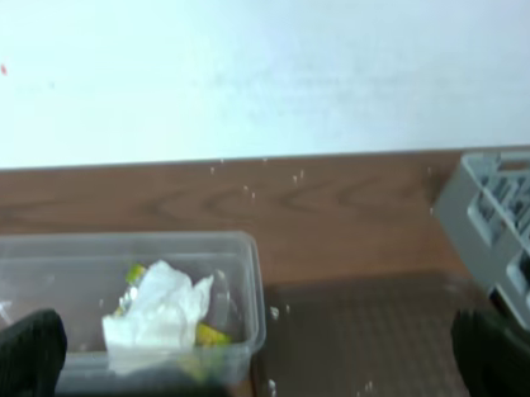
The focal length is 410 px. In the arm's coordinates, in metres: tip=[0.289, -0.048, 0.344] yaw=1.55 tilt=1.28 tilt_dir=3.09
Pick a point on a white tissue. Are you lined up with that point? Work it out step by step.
White tissue: pixel (154, 327)
Spot straight below the gripper: below the picture
Offset right in the picture ≈ -0.076 m
Offset up in the picture ≈ 0.156 m
Picture right, in the arm's axes = (cos(yaw), sin(yaw)) = (cos(1.55), sin(1.55)) = (0.021, 1.000)
Picture up, in the arm's axes = (-sin(yaw), cos(yaw)) = (-1.000, 0.021)
Move = offset right * picture right + offset up * picture up = -0.076 * (0.021, 1.000) + 0.156 * (-1.000, 0.021) = (-0.158, -0.073) m
Target = tip + move = (0.289, -0.048) + (-0.158, -0.073) = (0.131, -0.121) m
Distance to move = sqrt((-0.158)^2 + (-0.073)^2) = 0.174 m
Lined up (within 0.02 m)? 0.174 >= 0.02, so no
